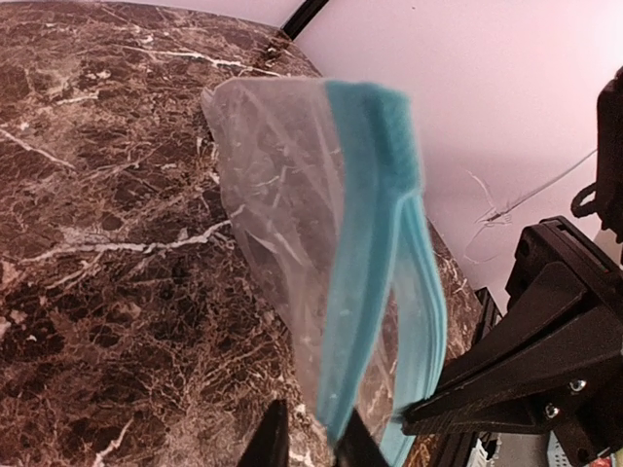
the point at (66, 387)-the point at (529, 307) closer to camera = the point at (529, 307)
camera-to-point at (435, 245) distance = 55.8 cm
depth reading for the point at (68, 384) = 14.8 cm
